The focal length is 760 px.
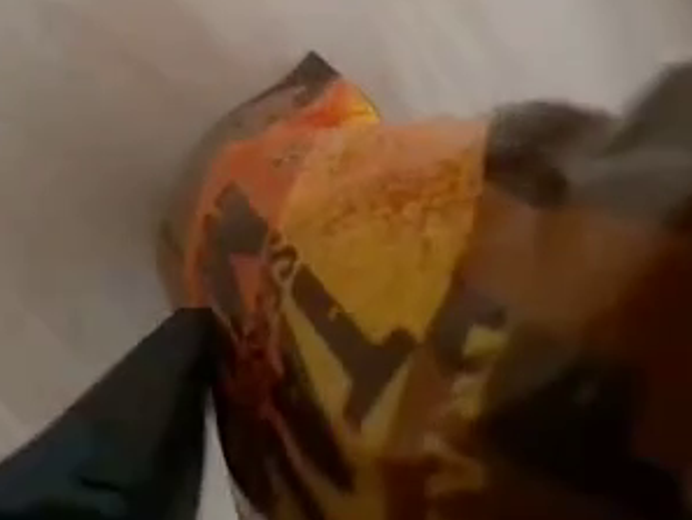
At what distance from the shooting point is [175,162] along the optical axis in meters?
0.13

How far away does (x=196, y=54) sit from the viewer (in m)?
0.13

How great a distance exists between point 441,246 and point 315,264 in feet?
0.05

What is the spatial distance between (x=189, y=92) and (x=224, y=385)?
2.30 inches

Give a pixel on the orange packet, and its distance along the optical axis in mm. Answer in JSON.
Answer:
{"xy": [399, 369], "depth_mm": 62}

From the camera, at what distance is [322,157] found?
3.63 inches

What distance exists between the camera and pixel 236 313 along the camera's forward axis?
90mm

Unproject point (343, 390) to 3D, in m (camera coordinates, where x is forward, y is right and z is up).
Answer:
(0.066, 0.000, -0.011)

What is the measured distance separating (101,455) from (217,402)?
0.03 metres

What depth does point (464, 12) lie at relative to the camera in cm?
14.0

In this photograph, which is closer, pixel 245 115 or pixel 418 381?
pixel 418 381

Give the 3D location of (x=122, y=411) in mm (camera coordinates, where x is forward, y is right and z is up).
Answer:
(71, -22, -15)

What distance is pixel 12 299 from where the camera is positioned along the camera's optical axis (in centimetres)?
13.0

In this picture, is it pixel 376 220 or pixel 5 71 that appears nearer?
pixel 376 220

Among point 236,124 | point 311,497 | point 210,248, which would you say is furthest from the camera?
point 236,124

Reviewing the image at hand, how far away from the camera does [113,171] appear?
5.04 inches

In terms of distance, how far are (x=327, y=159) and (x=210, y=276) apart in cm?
2.3

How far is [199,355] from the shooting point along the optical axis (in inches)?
3.50
